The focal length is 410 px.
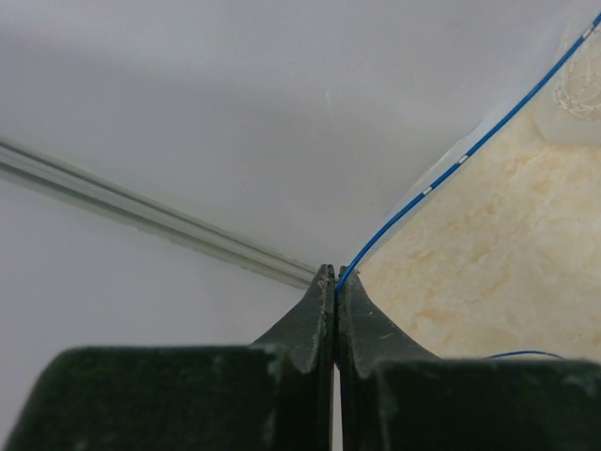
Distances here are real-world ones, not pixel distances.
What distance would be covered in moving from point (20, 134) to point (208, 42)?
0.728 ft

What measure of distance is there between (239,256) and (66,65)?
1.060 feet

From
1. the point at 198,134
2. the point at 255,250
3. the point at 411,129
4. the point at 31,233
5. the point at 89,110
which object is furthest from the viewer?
the point at 255,250

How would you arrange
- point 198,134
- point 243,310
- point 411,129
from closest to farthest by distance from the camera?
1. point 198,134
2. point 243,310
3. point 411,129

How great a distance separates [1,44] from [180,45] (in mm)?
159

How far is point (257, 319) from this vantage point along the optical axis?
1.843 ft

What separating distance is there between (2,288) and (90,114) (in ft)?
0.663

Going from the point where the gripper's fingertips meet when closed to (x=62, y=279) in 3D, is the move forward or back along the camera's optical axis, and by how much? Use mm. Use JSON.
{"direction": "forward", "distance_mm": 262}

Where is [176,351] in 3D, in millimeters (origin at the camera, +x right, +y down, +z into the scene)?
(-11, 11, 36)

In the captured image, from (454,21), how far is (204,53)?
318mm

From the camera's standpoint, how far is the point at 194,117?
499 millimetres

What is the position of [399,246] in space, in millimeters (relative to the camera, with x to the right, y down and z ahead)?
(167, 36, 670)

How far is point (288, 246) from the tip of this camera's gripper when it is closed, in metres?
0.535

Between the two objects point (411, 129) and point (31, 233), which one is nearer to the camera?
point (31, 233)

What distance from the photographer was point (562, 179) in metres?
0.509

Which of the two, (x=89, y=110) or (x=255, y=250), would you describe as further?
(x=255, y=250)

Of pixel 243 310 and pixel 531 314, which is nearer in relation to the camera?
pixel 531 314

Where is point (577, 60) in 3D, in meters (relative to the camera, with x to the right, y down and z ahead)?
(0.396, -0.236, 0.540)

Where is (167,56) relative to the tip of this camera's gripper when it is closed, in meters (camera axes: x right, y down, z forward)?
(-0.155, -0.200, 0.299)

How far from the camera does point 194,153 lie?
0.528 meters

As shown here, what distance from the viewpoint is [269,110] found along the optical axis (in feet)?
1.704

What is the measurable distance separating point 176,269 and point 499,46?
53.8 cm

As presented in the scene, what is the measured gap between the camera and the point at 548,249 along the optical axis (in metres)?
0.492

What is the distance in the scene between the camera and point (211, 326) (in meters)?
0.495

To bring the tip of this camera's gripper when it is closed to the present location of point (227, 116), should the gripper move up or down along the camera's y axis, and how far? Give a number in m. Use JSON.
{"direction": "up", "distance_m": 0.153}

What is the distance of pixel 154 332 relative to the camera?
1.423 ft

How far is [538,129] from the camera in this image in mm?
552
